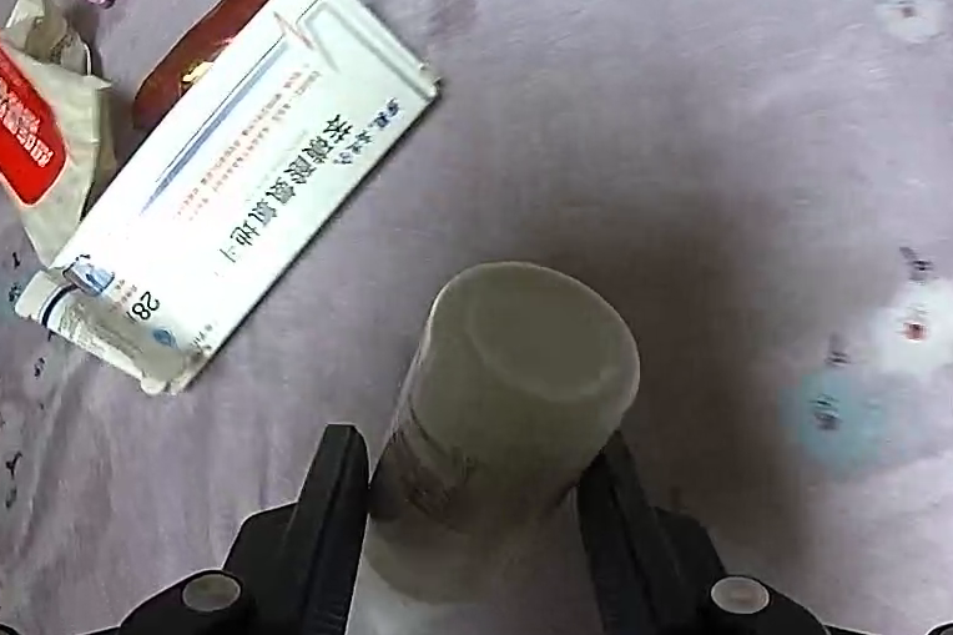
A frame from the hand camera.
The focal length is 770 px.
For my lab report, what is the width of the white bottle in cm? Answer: 2.7
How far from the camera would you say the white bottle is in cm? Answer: 9.0
